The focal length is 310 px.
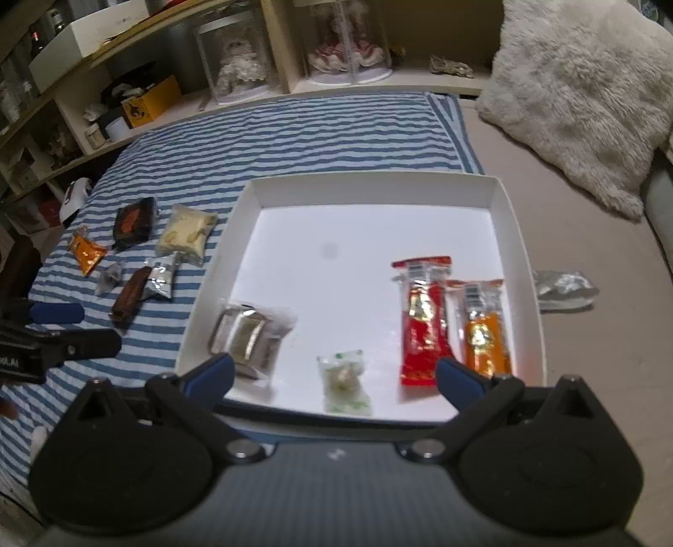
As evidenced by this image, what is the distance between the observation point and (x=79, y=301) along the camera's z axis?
365 millimetres

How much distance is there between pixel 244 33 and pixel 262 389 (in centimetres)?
70.1

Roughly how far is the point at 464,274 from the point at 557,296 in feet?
0.387

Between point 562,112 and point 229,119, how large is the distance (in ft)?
2.038

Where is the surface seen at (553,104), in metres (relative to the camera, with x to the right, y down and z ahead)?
(0.331, -0.276, 0.331)

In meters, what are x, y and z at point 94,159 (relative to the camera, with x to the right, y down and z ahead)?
(-0.796, -0.413, 0.736)

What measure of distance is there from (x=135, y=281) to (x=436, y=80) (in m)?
0.673

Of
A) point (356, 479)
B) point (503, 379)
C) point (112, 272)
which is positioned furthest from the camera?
point (112, 272)

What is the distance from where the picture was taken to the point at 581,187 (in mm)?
369

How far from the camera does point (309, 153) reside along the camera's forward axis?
461mm

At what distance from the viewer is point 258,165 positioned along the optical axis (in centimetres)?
46.4

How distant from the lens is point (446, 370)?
115mm

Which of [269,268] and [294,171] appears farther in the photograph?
[294,171]

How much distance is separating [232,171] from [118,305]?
0.902ft

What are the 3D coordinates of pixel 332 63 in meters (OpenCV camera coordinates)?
(-0.008, -0.470, 0.542)

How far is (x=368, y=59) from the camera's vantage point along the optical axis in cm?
53.8

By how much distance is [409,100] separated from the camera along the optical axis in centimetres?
51.4

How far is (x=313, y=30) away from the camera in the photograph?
0.530 meters

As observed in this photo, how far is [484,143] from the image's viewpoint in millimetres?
453

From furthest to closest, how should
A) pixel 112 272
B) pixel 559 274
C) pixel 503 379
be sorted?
pixel 112 272, pixel 559 274, pixel 503 379

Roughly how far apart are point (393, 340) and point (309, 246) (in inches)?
5.98

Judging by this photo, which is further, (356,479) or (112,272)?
(112,272)

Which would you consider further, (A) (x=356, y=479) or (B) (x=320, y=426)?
(B) (x=320, y=426)
